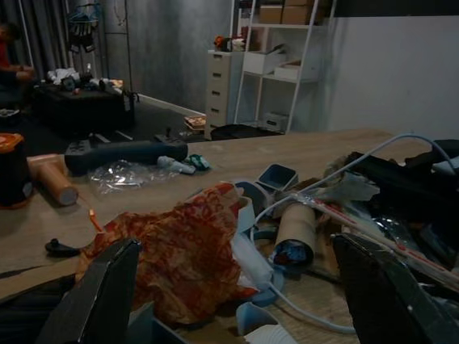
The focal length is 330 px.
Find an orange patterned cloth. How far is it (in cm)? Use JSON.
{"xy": [188, 272], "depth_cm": 27.2}
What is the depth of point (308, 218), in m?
0.363
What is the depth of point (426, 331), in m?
0.062
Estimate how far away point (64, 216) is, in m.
0.420
